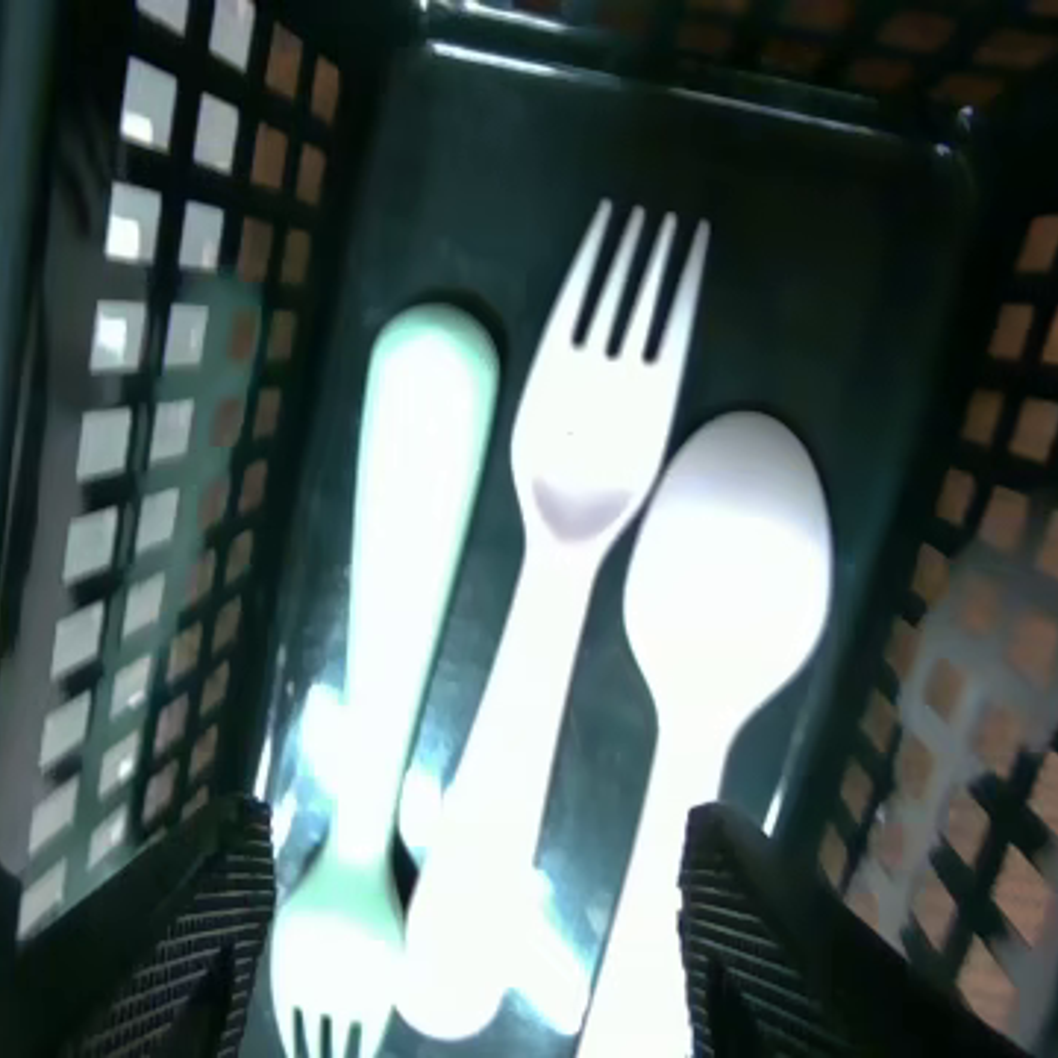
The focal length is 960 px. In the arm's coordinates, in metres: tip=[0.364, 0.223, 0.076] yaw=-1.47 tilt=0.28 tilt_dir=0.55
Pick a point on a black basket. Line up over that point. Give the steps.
Black basket: pixel (1056, 204)
Going straight down, the gripper lands at: (525, 651)
Error right in the image: about 0.074 m
Error up in the image: about 0.072 m
Image right, in the arm's axes = (cos(yaw), sin(yaw)) = (cos(-1.47), sin(-1.47)) = (0.101, -0.995)
Image up, in the arm's axes = (-sin(yaw), cos(yaw)) = (0.995, 0.101)
Move = error right * image right + error up * image up = 0.074 * (0.101, -0.995) + 0.072 * (0.995, 0.101) = (0.079, -0.066) m
New position = tip + move = (0.364, 0.223) + (0.079, -0.066) = (0.443, 0.157) m
Distance to move = sqrt(0.079^2 + (-0.066)^2) = 0.103 m
Lined up before the move (within 0.02 m)? 0.103 >= 0.02, so no
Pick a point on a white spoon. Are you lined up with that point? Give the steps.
White spoon: pixel (730, 562)
Going straight down, the gripper lands at: (525, 651)
Error right in the image: about 0.033 m
Error up in the image: about 0.019 m
Image right, in the arm's axes = (cos(yaw), sin(yaw)) = (cos(-1.47), sin(-1.47)) = (0.101, -0.995)
Image up, in the arm's axes = (-sin(yaw), cos(yaw)) = (0.995, 0.101)
Move = error right * image right + error up * image up = 0.033 * (0.101, -0.995) + 0.019 * (0.995, 0.101) = (0.022, -0.031) m
New position = tip + move = (0.364, 0.223) + (0.022, -0.031) = (0.386, 0.192) m
Distance to move = sqrt(0.022^2 + (-0.031)^2) = 0.038 m
Lined up (within 0.02 m)? 0.038 >= 0.02, so no
